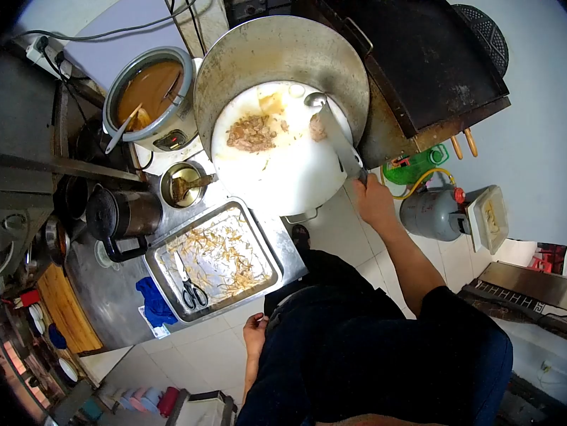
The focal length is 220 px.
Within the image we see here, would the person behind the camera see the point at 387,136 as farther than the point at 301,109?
No

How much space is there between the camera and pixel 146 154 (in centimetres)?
61.5

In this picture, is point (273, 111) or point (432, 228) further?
point (432, 228)

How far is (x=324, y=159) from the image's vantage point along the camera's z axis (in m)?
0.615

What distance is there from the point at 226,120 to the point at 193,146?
13.4 cm

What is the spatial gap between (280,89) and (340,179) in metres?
0.340

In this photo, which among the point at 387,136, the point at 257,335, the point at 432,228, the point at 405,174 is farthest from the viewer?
the point at 405,174

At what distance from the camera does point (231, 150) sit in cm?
60.7

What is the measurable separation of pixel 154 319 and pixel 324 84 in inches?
38.76

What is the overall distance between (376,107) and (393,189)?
1.232 metres

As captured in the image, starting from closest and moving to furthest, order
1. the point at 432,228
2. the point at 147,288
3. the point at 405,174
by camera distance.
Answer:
the point at 147,288 → the point at 432,228 → the point at 405,174

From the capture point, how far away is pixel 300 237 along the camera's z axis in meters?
1.477

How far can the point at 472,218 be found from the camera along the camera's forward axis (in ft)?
2.642

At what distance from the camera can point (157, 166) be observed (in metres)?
0.621

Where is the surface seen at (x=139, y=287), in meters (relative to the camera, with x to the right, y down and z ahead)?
(-0.513, 0.262, 0.614)

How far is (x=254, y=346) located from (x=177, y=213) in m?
0.456

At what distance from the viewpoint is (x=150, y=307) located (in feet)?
1.983

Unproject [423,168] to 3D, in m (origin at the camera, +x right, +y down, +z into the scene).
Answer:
(0.859, -0.269, 1.119)

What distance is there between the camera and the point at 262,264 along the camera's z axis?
2.153ft

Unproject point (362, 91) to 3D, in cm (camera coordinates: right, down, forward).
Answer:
(19.1, -30.1, 45.2)

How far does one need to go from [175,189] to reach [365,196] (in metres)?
0.553

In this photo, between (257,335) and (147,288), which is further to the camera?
(147,288)

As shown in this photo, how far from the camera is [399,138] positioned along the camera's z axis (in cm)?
42.7
